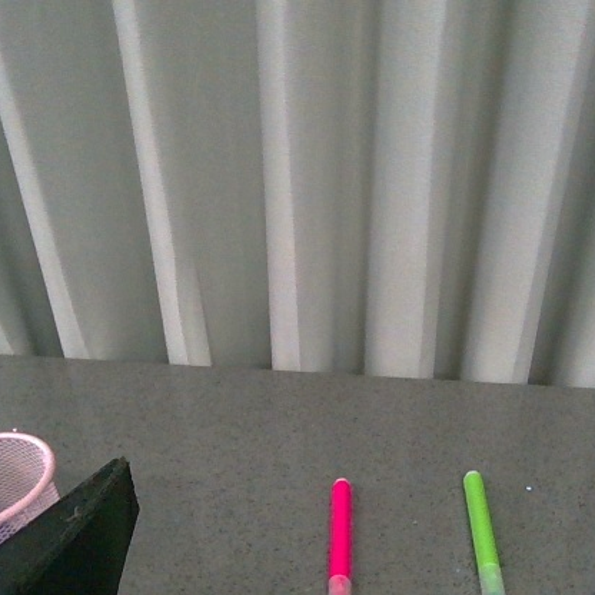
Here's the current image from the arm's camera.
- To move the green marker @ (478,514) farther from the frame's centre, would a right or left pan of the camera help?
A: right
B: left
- B: left
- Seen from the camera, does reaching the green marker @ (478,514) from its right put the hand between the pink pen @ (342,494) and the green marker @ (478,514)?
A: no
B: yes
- A: no
